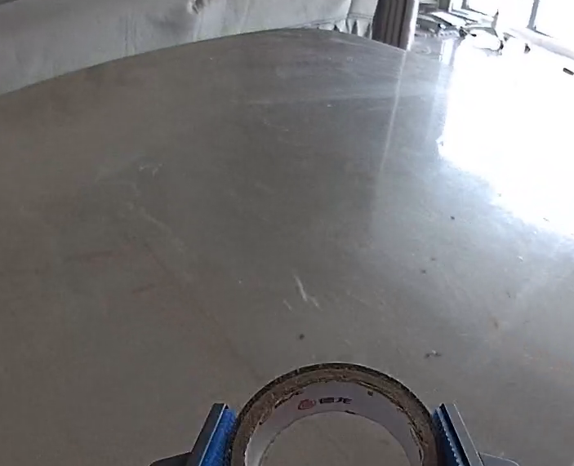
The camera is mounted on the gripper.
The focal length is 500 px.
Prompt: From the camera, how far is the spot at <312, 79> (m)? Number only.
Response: 0.610

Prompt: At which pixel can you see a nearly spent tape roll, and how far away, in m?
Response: <338, 465>, 0.195 meters

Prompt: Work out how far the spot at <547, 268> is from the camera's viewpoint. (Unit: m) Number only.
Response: 0.321

